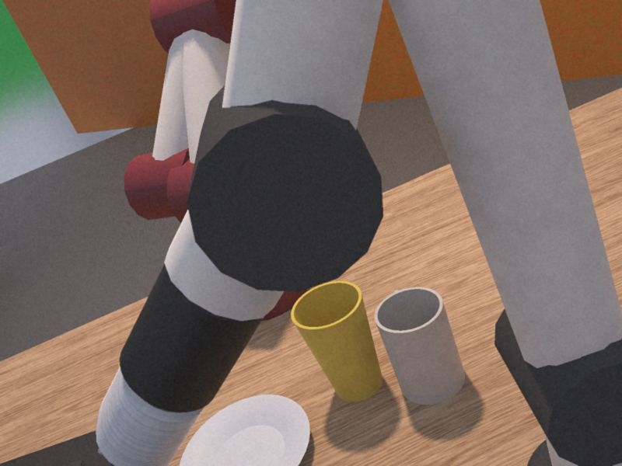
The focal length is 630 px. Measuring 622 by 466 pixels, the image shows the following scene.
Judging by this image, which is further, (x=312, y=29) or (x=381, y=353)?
(x=381, y=353)

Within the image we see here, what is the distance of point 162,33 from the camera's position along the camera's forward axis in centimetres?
78.5

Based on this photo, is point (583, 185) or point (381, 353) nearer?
point (583, 185)

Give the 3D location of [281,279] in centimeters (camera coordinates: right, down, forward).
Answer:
(-1.3, 2.1, 27.6)

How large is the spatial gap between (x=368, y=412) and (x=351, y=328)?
3.84 inches

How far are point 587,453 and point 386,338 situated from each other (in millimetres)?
237

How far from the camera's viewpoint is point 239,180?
0.830 feet

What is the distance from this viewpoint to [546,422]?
1.195 ft

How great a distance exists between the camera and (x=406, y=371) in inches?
23.62

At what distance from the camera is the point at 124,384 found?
0.346m

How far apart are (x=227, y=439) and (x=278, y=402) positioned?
0.215 feet

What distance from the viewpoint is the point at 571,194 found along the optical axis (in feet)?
1.027

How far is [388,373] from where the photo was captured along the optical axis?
2.197 feet

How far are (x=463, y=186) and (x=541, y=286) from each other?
70 mm

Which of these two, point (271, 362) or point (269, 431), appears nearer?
point (269, 431)

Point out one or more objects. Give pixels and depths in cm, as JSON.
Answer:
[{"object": "cup", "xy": [340, 339], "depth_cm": 60.0}, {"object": "mug", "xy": [421, 347], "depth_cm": 57.8}]

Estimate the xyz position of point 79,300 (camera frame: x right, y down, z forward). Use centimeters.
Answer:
(-95.6, 27.8, 259.7)

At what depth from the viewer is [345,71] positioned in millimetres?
260
